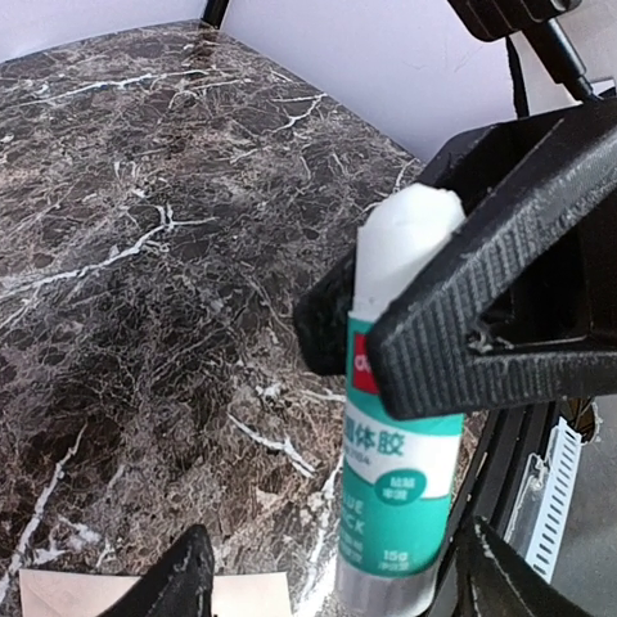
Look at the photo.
> What is the vertical displacement of the small white cap at (417, 219) from the gripper axis in the gripper's own frame, in metres? Tell me briefly.
Just 0.072 meters up.
> Before grasping the glue stick, what lateral and vertical alignment move is needed, in metres? Tell me briefly.
Go 0.010 meters right and 0.032 meters up.
> Guess how far the glue stick is from the lens. [metres] Tell me briefly.
It's 0.074 meters away.
> Relative to the gripper, is the small white cap at (417, 219) on the left? Yes or no?
No.
> how far till the fingertips are even with the small white cap at (417, 219)
[metres] Tell me briefly.
Something like 0.008 meters.
